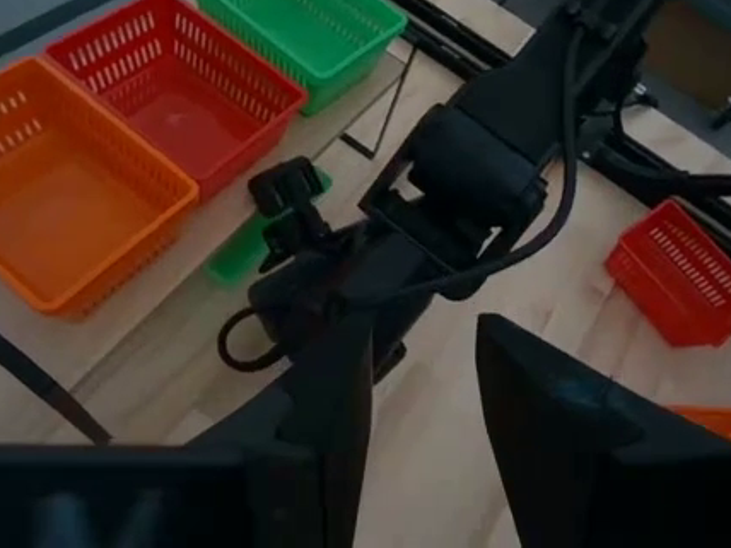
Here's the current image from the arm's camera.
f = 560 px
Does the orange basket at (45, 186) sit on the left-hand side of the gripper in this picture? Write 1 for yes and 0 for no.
1
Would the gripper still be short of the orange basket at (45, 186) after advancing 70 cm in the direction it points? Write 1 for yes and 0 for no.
0
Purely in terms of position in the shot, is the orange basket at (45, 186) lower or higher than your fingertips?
higher
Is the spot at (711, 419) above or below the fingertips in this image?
below
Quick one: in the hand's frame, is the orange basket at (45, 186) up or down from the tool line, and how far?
3.5 cm down
